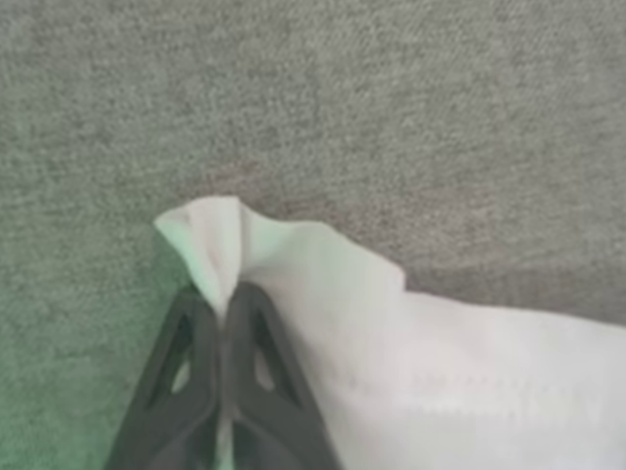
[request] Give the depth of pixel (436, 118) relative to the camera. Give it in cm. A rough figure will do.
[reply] About 11 centimeters.
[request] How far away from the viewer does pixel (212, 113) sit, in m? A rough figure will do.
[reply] About 0.10 meters.
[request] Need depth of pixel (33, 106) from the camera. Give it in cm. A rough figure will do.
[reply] About 9 centimeters.
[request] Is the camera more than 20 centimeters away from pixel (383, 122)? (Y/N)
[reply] N.
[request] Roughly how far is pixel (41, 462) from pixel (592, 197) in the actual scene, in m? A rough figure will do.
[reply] About 0.09 meters.
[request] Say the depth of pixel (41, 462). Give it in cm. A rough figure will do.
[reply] About 9 centimeters.
